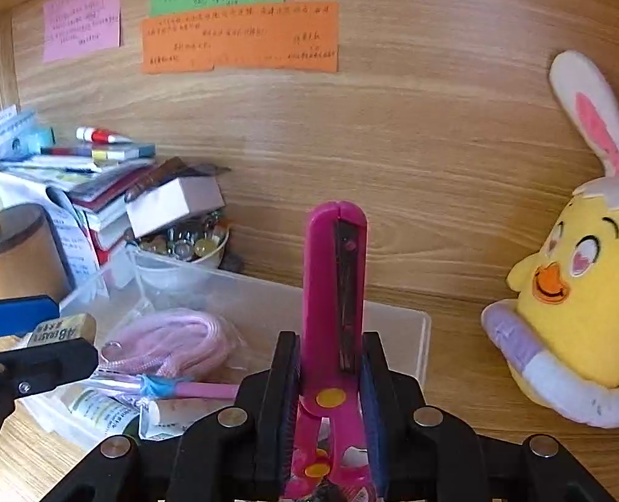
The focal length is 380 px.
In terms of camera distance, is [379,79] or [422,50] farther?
[379,79]

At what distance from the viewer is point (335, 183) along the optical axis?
1.164 ft

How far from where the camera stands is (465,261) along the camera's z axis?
0.355m

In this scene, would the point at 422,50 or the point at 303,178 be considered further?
the point at 303,178

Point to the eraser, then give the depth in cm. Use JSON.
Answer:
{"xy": [61, 328], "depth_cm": 14.8}

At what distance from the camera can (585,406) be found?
0.171 meters

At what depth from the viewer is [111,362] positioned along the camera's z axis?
234mm

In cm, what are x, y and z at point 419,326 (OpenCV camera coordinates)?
(7.5, 5.2, 24.7)

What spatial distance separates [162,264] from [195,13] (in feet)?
0.778

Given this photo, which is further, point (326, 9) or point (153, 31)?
point (153, 31)

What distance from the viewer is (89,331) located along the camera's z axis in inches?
5.87

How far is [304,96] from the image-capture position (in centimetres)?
32.0

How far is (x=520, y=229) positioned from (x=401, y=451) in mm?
314

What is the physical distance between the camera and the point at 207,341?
283 mm

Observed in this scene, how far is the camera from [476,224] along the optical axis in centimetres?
33.3

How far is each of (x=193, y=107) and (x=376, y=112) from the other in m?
0.184

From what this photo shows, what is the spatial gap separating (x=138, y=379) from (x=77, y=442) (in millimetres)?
76

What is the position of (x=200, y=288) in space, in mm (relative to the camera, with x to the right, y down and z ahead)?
(-90, 31, 303)
